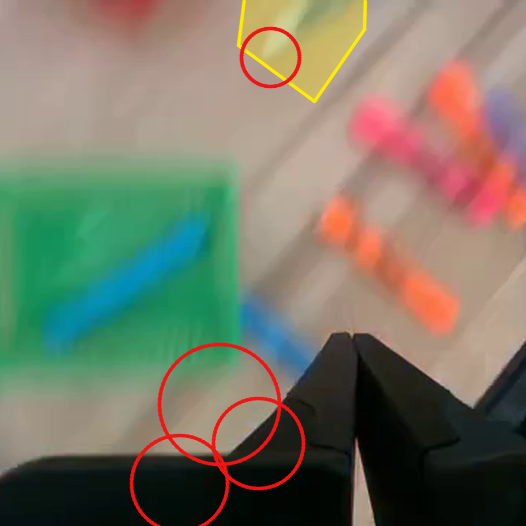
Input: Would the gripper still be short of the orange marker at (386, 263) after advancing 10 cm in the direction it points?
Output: yes
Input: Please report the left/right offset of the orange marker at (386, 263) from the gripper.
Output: 4.9 cm right
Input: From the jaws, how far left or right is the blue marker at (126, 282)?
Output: 12.4 cm left
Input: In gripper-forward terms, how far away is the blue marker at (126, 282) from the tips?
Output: ~18.5 cm
